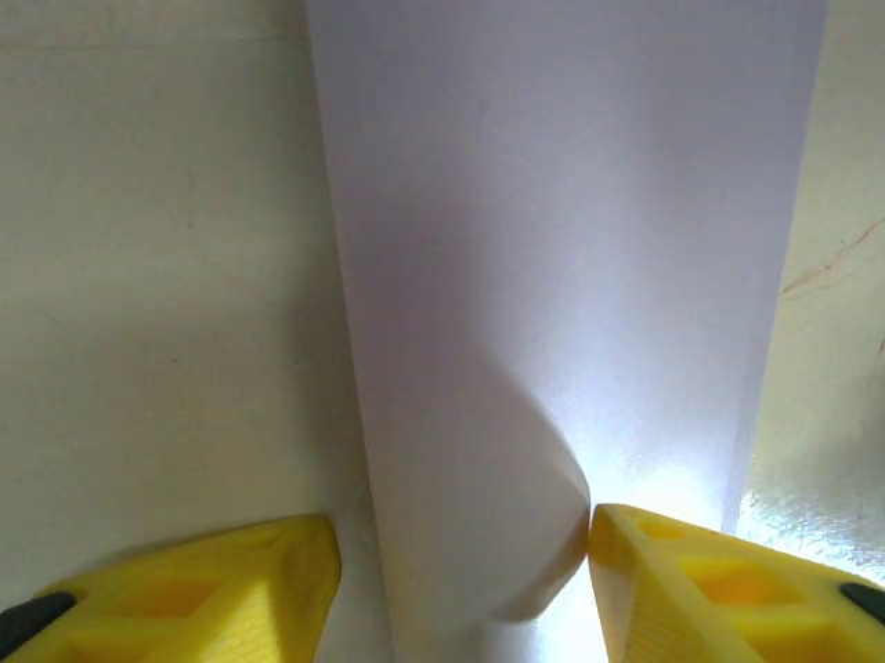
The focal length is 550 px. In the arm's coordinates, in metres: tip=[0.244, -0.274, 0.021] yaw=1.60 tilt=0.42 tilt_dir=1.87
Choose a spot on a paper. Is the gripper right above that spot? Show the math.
Paper: at (563, 176)
Spot straight below the gripper: (452, 532)
Offset right in the picture: about 0.021 m
Offset up in the picture: about 0.058 m
Picture right, in the arm's axes = (cos(yaw), sin(yaw)) = (cos(1.60), sin(1.60)) = (-0.029, 1.000)
Picture up, in the arm's axes = (-sin(yaw), cos(yaw)) = (-1.000, -0.029)
Move = offset right * picture right + offset up * picture up = 0.021 * (-0.029, 1.000) + 0.058 * (-1.000, -0.029) = (-0.059, 0.019) m
New position = tip + move = (0.244, -0.274) + (-0.059, 0.019) = (0.185, -0.255) m
Distance to move = sqrt((-0.059)^2 + 0.019^2) = 0.062 m
Lined up (within 0.02 m)? 0.062 >= 0.02, so no
